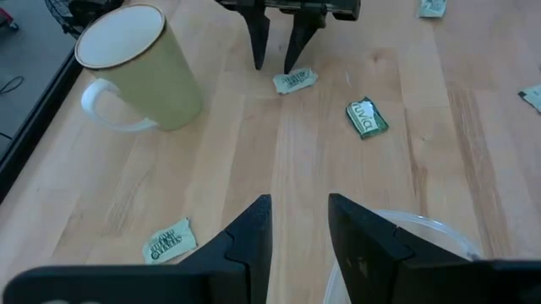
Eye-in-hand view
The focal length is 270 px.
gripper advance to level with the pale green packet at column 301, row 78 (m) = 0.268
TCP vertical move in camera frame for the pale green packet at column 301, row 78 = up
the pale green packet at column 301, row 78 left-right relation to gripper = right
